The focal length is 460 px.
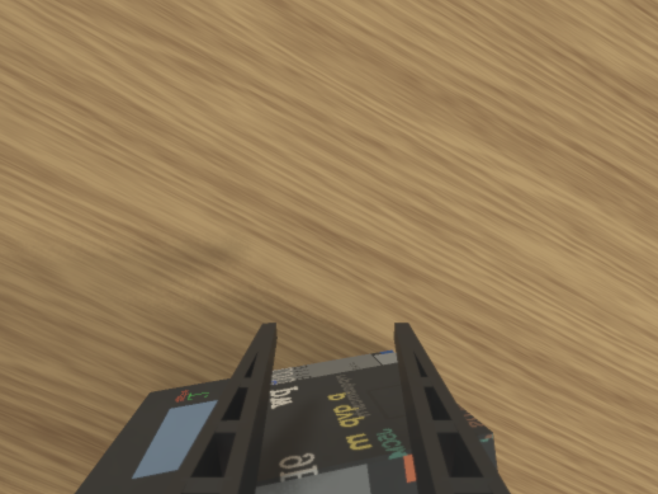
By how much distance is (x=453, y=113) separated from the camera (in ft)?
0.652

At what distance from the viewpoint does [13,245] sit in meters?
0.173

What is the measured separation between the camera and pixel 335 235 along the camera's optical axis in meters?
0.192

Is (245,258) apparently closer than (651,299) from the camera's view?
Yes

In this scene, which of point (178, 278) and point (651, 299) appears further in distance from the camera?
point (651, 299)

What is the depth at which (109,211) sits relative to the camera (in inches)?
7.02

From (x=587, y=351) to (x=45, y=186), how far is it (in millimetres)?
240

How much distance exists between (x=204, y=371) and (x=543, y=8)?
21.5 cm

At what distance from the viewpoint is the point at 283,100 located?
0.617ft

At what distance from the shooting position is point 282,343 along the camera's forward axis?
18.9 centimetres

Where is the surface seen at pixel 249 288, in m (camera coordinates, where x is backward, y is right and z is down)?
(-0.186, -0.033, 0.017)

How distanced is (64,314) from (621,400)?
0.244 m

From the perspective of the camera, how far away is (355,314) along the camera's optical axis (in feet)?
0.634

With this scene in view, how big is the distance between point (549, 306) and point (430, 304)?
5.6 cm

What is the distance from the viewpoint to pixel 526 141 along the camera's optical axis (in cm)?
20.4

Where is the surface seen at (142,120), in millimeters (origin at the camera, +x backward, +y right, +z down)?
(-180, -74, -50)
